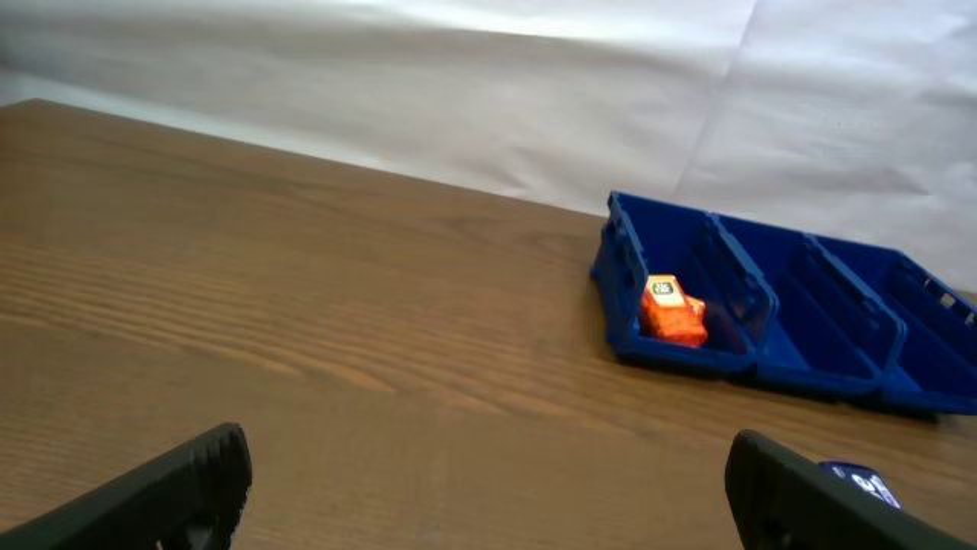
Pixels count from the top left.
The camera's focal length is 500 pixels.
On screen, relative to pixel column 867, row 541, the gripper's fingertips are higher.
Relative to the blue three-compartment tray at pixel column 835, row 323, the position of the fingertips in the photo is lower.
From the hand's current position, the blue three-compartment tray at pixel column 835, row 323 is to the right.
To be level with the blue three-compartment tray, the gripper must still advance 301 mm.
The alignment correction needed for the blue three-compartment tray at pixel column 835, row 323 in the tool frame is 284 mm to the right and 147 mm down.
